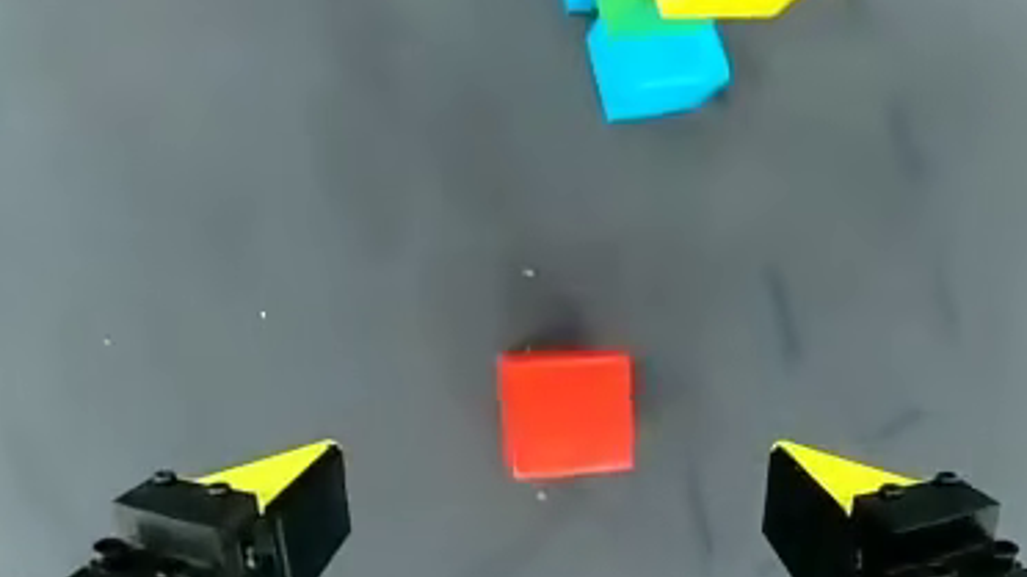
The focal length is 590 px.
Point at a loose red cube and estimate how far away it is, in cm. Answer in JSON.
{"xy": [564, 418], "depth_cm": 13.7}
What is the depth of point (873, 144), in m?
0.204
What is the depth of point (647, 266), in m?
0.178
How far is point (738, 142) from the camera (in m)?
0.190
